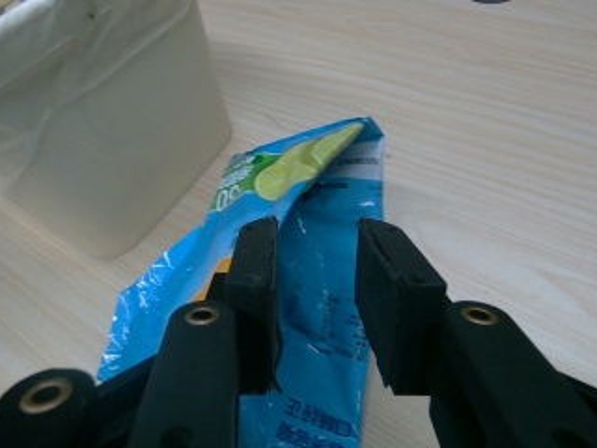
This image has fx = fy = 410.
**Question:** Depth to the tub at x=112, y=159, please. Answer in cm.
**Answer:** 21.4 centimeters

**Question:** What is the depth value of the spot at x=232, y=94 in cm?
**Answer:** 33.2 centimeters

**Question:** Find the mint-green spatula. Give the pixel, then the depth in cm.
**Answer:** This image doesn't seem to have a mint-green spatula in it.

